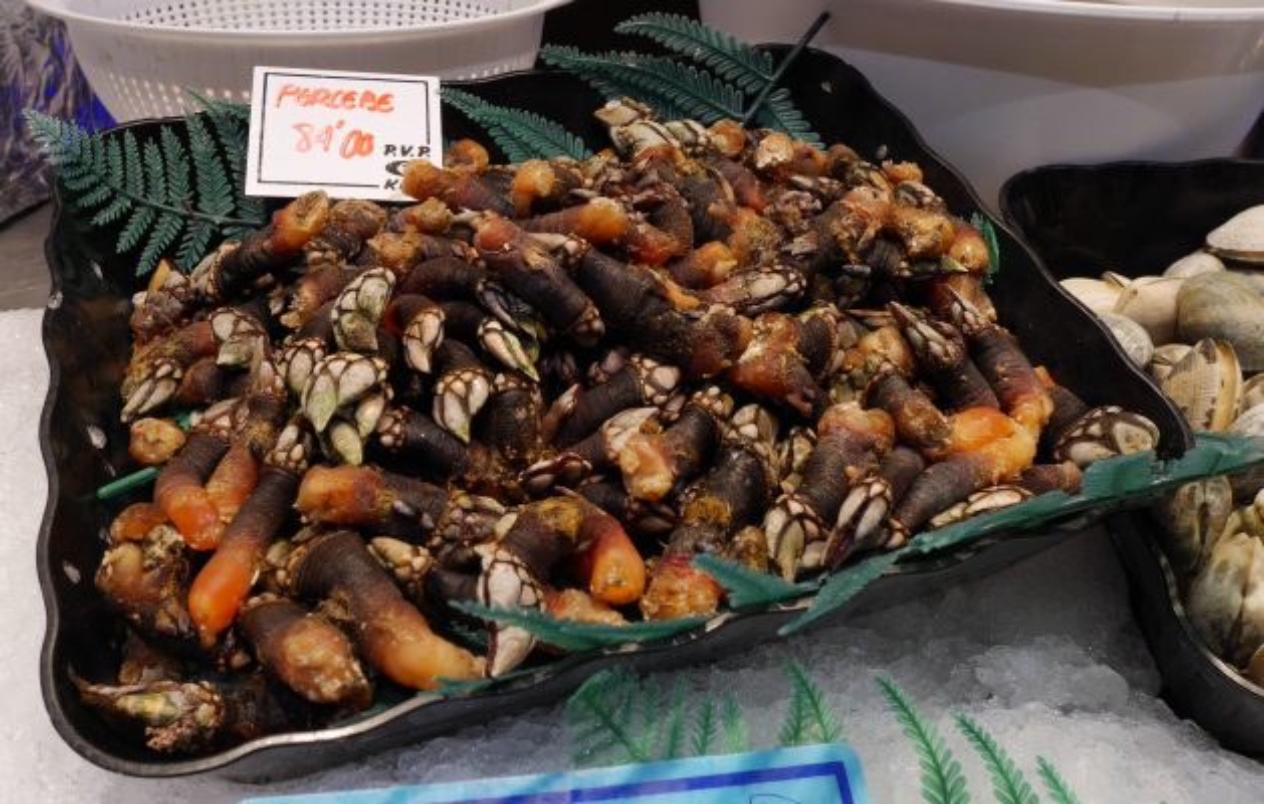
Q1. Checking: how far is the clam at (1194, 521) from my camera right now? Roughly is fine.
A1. 656 millimeters or so.

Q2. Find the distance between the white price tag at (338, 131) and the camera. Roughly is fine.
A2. Estimated at 806 millimeters.

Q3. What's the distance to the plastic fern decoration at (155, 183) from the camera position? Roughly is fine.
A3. Maybe 800 millimeters.

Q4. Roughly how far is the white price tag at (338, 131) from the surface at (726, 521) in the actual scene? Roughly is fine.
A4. I get 319 millimeters.

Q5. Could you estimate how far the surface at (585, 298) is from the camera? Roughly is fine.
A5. Looks like 667 millimeters.

